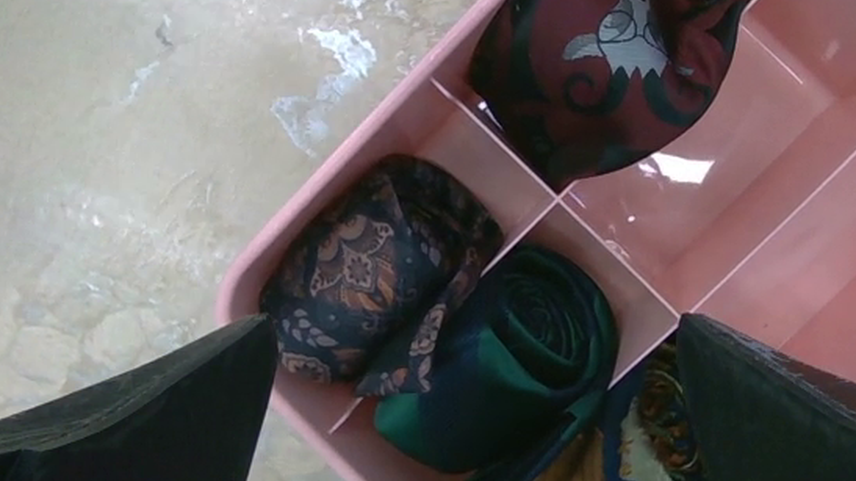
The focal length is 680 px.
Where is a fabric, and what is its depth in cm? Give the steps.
Location: (603, 50)
Edges: (503, 6), (704, 110)
Apparent size = sqrt((704 - 503)^2 + (110 - 6)^2) = 226 px
Actual size: about 7.4 cm
Depth = focal length * actual size / apparent size = 680 * 7.4 / 226 = 22.3 cm
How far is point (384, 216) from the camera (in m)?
0.226
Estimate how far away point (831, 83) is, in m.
0.281
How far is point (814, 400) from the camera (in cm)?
9.0
